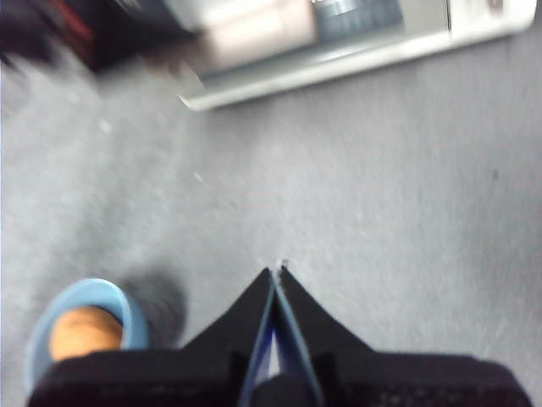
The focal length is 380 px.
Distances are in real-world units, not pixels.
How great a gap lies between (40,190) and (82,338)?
0.333 meters

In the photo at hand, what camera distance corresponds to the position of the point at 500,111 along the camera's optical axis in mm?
332

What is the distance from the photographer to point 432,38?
35.0 centimetres

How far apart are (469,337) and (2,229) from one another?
24.71 inches

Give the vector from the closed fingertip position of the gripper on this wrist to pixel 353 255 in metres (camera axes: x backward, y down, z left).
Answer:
(-0.197, 0.020, -0.066)

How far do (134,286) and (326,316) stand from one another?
0.372 metres

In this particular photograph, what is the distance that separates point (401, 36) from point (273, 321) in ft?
1.075

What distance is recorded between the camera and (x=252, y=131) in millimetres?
444

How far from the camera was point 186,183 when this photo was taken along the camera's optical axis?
45.4 centimetres

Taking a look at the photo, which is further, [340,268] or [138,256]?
[138,256]

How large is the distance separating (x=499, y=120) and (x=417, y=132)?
0.215 ft

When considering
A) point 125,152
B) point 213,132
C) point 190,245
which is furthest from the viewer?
point 125,152

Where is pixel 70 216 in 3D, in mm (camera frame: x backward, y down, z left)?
(-518, 19, 279)

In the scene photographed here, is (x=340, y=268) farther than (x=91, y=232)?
No

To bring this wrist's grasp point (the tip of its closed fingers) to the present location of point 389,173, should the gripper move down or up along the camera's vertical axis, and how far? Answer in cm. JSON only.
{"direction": "up", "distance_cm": 5.2}

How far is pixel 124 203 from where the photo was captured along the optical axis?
48.5cm

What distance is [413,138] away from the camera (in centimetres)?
35.5

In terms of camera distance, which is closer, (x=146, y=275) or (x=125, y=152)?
(x=146, y=275)

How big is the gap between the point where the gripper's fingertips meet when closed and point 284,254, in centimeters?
22.7

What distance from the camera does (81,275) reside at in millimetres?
461

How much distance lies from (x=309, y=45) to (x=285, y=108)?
79 millimetres

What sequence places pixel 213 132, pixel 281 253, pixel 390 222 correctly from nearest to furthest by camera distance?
pixel 390 222 < pixel 281 253 < pixel 213 132

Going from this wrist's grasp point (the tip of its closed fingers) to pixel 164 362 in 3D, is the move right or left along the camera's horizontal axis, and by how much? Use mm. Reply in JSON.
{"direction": "left", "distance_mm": 16}

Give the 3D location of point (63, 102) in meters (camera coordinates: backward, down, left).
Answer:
(-0.662, -0.173, 0.368)

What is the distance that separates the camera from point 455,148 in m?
0.334

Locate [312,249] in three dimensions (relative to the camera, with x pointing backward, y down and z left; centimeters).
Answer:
(-35.0, 4.3, -3.2)

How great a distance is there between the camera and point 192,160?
1.528 ft
